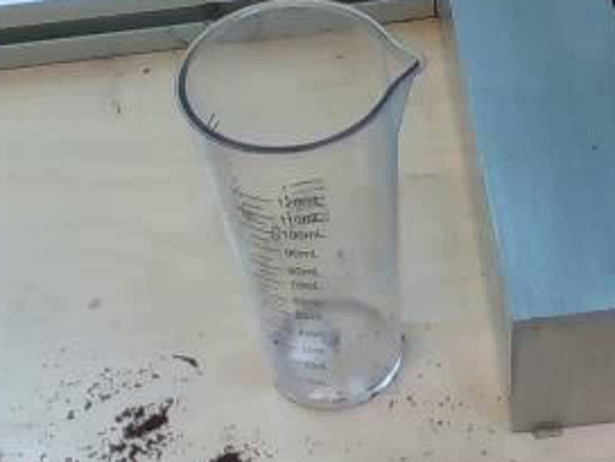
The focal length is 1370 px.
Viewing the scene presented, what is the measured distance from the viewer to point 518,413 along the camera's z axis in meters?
0.38

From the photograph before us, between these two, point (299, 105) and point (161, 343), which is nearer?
point (299, 105)

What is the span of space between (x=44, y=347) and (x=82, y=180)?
0.07 m

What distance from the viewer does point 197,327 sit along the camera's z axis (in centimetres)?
42.5

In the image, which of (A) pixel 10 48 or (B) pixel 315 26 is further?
(A) pixel 10 48

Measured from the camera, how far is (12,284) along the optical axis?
17.57 inches

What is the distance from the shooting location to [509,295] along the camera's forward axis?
357mm

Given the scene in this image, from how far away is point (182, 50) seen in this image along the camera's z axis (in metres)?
0.52

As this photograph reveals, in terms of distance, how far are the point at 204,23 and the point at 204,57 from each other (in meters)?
0.17

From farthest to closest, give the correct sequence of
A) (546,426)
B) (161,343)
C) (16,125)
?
(16,125)
(161,343)
(546,426)

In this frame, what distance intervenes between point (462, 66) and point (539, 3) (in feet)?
0.12

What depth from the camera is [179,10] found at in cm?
50.6

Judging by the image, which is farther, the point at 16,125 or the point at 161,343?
the point at 16,125

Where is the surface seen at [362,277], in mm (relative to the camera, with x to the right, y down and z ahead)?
(15, 12, 362)

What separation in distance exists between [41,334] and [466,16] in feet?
0.55

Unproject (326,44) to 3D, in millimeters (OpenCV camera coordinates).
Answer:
(5, -49, 358)

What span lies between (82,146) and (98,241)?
0.05 meters

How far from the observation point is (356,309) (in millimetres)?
371

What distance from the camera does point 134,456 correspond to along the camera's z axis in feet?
1.30

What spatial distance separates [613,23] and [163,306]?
16.5cm

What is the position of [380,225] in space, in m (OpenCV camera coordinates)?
(0.019, -0.001, 0.353)

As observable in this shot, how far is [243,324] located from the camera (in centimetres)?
42.3

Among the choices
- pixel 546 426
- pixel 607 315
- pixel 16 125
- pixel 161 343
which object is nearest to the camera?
pixel 607 315
